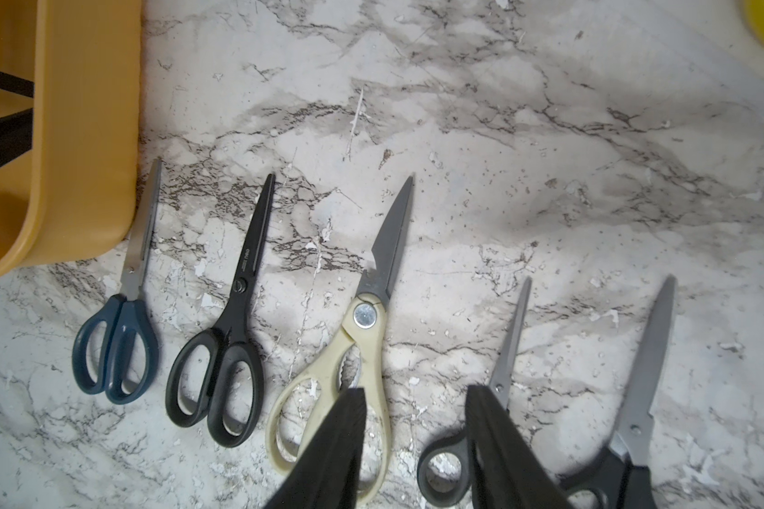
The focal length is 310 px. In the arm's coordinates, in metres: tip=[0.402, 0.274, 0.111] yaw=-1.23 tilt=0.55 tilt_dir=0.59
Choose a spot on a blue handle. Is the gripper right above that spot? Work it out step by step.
Blue handle: at (108, 316)
Spot straight below the gripper: (432, 331)
Offset right in the picture ≈ -0.238 m
Offset up in the picture ≈ 0.001 m
Picture right, in the arm's axes = (cos(yaw), sin(yaw)) = (cos(-1.23), sin(-1.23)) = (0.334, -0.942)
Picture up, in the arm's axes = (-sin(yaw), cos(yaw)) = (0.942, 0.334)
Move = offset right × picture right + offset up × picture up = -0.238 × (0.334, -0.942) + 0.001 × (0.942, 0.334) = (-0.079, 0.225) m
Goal = tip + move = (0.402, 0.274) + (-0.079, 0.225) = (0.323, 0.499) m
Distance to move = √((-0.079)² + 0.225²) = 0.238 m
Lined up (within 0.02 m)? 0.238 ≥ 0.02, so no
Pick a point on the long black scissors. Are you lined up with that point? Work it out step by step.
Long black scissors: at (229, 346)
Spot straight below the gripper: (432, 331)
Offset right in the picture ≈ -0.138 m
Offset up in the picture ≈ -0.015 m
Picture right, in the arm's axes = (cos(yaw), sin(yaw)) = (cos(-1.23), sin(-1.23)) = (0.334, -0.942)
Picture up, in the arm's axes = (-sin(yaw), cos(yaw)) = (0.942, 0.334)
Move = offset right × picture right + offset up × picture up = -0.138 × (0.334, -0.942) + (-0.015) × (0.942, 0.334) = (-0.060, 0.125) m
Goal = tip + move = (0.402, 0.274) + (-0.060, 0.125) = (0.342, 0.399) m
Distance to move = √((-0.060)² + 0.125²) = 0.139 m
Lined up (within 0.02 m)? 0.139 ≥ 0.02, so no
